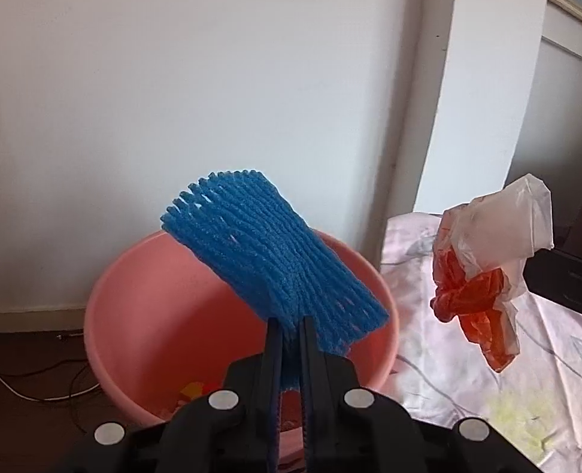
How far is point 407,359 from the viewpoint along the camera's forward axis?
25.4 cm

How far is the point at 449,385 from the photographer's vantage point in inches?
9.57

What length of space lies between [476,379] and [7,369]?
96.6cm

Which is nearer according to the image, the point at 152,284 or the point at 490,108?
the point at 152,284

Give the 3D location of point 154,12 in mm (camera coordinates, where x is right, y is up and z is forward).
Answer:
(-232, 382, 515)

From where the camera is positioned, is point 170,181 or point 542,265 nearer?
point 542,265

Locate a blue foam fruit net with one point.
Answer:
(270, 270)

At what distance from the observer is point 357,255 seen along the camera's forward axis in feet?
0.999

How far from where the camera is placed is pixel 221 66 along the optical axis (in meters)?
0.605

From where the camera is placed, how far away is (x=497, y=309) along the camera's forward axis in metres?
0.124

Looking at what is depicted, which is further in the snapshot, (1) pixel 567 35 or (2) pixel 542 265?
(1) pixel 567 35

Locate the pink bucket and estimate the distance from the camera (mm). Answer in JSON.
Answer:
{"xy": [133, 309], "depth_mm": 286}

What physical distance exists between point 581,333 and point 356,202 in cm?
61.3

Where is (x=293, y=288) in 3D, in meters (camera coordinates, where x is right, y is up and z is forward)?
(0.001, -0.019, 0.132)

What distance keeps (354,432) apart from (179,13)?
2.154ft

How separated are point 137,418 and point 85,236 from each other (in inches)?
25.67

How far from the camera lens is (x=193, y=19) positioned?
542 mm

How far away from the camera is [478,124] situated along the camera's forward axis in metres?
0.681

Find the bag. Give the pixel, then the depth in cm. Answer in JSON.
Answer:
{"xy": [492, 267], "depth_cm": 12.3}

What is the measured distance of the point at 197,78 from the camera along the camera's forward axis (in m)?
0.605
